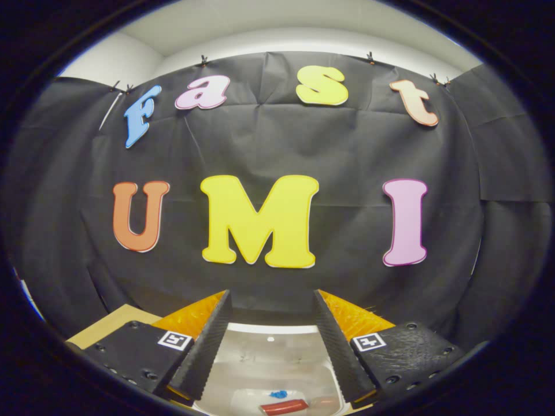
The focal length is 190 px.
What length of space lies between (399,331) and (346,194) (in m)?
0.475

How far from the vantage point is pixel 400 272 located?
463mm

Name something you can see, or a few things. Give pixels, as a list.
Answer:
- red pop can (283,407)

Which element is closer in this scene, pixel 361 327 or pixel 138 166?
pixel 361 327

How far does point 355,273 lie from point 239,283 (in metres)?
0.355

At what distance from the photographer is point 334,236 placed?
1.633 feet

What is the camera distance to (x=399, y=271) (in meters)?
0.463

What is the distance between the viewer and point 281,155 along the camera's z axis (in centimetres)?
52.0

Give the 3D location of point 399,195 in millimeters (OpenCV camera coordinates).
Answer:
(365, -47, 463)

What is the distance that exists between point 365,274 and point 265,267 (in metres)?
0.304

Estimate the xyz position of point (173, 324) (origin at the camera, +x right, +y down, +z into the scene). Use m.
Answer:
(-0.062, 0.078, 0.075)

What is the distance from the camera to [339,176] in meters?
0.503

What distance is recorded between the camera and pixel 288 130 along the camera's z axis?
52.1cm

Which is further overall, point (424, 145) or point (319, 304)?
point (424, 145)

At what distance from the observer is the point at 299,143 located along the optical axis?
1.697 feet

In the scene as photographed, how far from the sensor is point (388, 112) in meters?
0.477

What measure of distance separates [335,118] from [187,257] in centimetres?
69.8
